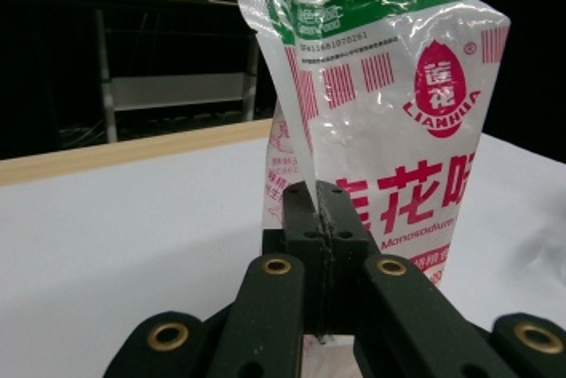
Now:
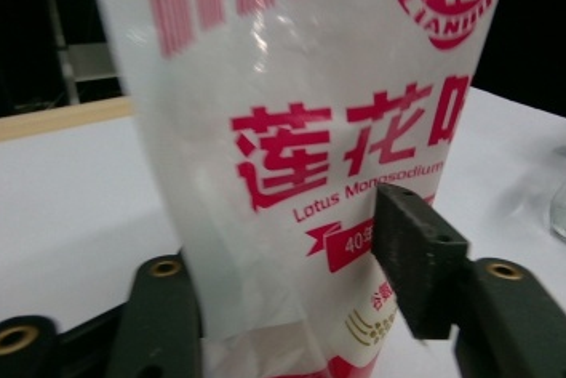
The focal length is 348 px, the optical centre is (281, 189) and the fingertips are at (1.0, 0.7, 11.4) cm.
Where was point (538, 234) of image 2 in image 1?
[554, 287]
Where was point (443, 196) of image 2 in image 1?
[462, 244]
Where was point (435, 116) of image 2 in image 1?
[446, 185]
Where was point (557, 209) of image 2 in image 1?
out of view
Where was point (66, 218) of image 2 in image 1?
[127, 244]
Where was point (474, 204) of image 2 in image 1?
[491, 253]
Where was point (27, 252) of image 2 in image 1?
[97, 272]
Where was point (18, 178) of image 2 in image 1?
[84, 206]
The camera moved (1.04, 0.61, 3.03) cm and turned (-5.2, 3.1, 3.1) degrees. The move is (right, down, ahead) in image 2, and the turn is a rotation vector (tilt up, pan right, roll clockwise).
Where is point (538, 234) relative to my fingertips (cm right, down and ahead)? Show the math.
In image 1: (554, 287)
Lens distortion: small
Without the rotation = (554, 287) rotated by (5.2, -3.1, -3.1) degrees = (524, 237)
Parallax in x = 524 - 538 = -14 px
Pixels from centre = 524 - 281 = 243 px
Depth = (focal length * move right - pixels from centre * move ahead) / parallax = (348 * 1.04 - 243 * 3.03) / (-14) = (361.92 - 736.29) / (-14) = -374.37 / (-14) = 26.7 cm
Right of the camera ≈ 19.9 cm
Down from the camera ≈ 3.5 cm
Offset = (right, down, depth) - fingertips = (19.9, 3.5, 26.7) - (1.0, 0.7, 11.4) = (18.9, 2.8, 15.3) cm
Between the fingers? no
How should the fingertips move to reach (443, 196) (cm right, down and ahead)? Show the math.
In image 1: (462, 244)
Lens distortion: small
Without the rotation = (462, 244) rotated by (5.2, -3.1, -3.1) degrees = (439, 202)
Parallax in y = 202 - 196 = 6 px, too small to triangulate
Estimated depth ≈ 30.4 cm
Right of the camera = (x - centre x) * depth / focal length = (443 - 281) * 30.4 / 348 = 14.2 cm
Down from the camera = (y - centre y) * depth / focal length = (196 - 189) * 30.4 / 348 = 0.6 cm
Offset = (right, down, depth) - fingertips = (14.2, 0.6, 30.4) - (1.0, 0.7, 11.4) = (13.2, -0.1, 19.0) cm
Between the fingers? no
